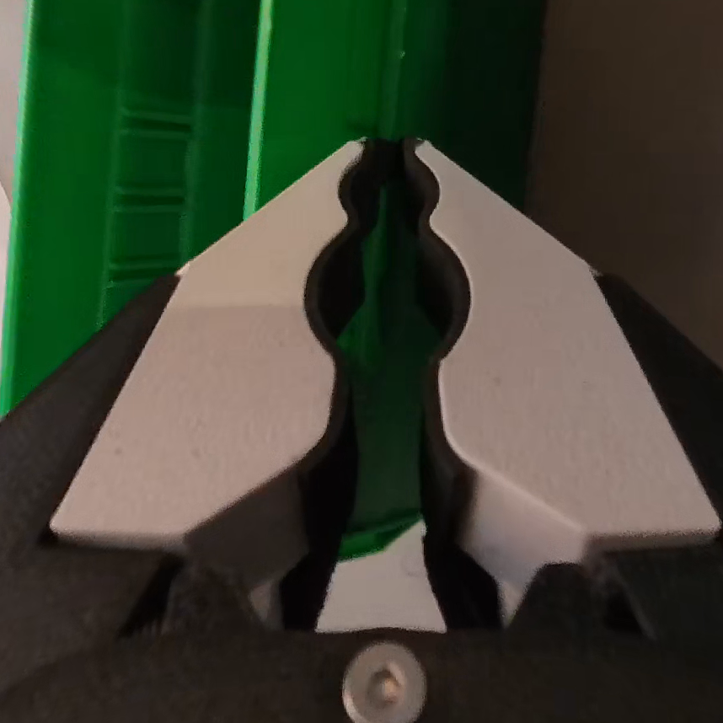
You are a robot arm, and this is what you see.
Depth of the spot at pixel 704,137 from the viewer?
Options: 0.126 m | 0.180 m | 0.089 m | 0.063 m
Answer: 0.180 m
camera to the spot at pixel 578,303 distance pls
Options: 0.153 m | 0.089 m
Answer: 0.089 m
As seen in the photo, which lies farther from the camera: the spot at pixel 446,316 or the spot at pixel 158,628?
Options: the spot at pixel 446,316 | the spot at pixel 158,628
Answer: the spot at pixel 446,316
